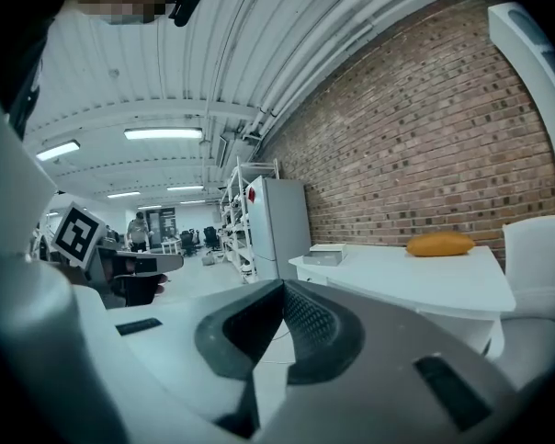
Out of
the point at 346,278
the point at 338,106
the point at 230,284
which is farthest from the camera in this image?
the point at 230,284

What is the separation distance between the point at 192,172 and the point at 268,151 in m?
2.75

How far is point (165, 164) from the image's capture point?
2.79m

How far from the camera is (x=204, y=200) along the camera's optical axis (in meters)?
4.36

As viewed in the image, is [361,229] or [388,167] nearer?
[388,167]

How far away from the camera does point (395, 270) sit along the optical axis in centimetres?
53.8

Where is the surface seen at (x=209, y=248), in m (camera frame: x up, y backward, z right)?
(-0.962, -4.692, -2.432)

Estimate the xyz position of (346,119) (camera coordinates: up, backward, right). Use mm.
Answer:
(923, -982, 619)

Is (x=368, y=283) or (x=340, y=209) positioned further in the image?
(x=340, y=209)

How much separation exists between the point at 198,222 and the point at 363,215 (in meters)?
4.66

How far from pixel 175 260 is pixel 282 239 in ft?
4.00

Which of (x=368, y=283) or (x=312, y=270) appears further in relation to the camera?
(x=312, y=270)

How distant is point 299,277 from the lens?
3.461 feet

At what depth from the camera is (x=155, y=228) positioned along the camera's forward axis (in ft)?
12.80

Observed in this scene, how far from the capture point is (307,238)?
1551 millimetres

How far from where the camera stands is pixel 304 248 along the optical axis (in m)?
1.52

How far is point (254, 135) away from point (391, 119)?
2.00 m

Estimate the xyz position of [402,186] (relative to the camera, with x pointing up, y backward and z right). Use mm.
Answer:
(235, -731, 857)

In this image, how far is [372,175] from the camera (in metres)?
0.91

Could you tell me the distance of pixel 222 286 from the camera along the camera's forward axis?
7.786 feet

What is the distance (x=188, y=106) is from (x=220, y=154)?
1.30 meters

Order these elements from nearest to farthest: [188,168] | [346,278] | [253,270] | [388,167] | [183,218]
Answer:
[346,278] → [388,167] → [253,270] → [188,168] → [183,218]

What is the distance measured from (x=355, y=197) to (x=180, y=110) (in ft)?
7.76
